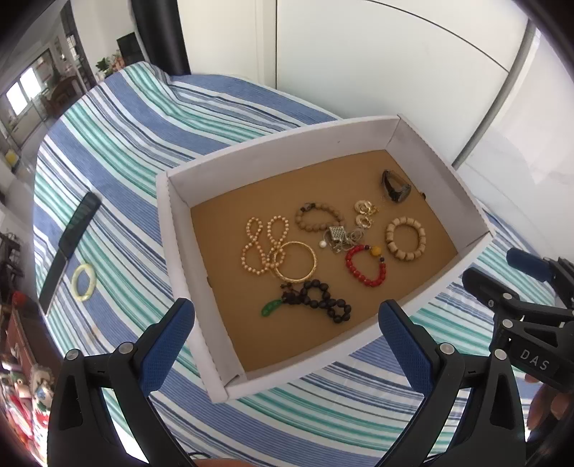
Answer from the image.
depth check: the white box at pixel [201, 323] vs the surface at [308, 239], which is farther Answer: surface at [308, 239]
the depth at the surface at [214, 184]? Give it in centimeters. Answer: 35.7
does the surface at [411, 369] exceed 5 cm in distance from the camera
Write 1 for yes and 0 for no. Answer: 1
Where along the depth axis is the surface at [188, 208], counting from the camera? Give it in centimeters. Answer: 37.2
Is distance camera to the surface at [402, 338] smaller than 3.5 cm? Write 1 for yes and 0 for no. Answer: 0
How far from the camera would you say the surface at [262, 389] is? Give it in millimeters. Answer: 181
